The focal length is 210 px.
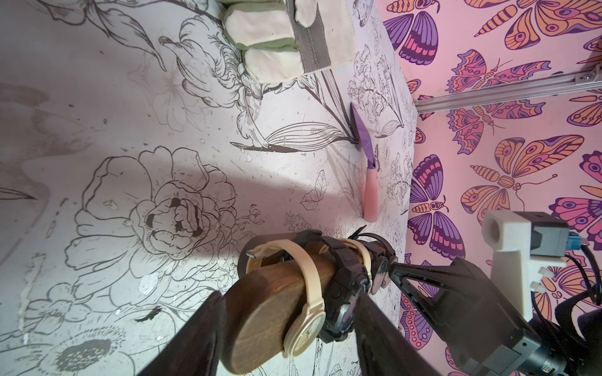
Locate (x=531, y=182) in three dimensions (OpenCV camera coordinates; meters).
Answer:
(0.663, -0.005, 0.581)

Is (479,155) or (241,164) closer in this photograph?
(241,164)

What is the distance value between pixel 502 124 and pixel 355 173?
0.607 metres

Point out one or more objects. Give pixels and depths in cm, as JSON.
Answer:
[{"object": "stand", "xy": [270, 309], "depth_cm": 11.1}, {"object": "table", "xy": [137, 107], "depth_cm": 13.6}]

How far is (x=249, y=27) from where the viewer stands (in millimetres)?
182

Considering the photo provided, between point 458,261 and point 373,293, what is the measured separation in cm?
12.4

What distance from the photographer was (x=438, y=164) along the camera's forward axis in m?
0.732

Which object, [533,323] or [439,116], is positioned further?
[439,116]

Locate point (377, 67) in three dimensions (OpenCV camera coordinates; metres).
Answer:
(0.186, -0.235, 0.454)

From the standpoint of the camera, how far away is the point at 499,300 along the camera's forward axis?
20.2 centimetres

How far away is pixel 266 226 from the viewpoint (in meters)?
0.226

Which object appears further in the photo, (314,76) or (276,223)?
(314,76)

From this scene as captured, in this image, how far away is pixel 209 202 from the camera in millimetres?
176

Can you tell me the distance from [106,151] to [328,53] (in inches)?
10.85

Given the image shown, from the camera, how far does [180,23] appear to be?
15.4 cm

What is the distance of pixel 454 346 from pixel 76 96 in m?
0.358

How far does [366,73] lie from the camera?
0.412 meters

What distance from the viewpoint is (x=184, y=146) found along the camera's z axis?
0.523 ft
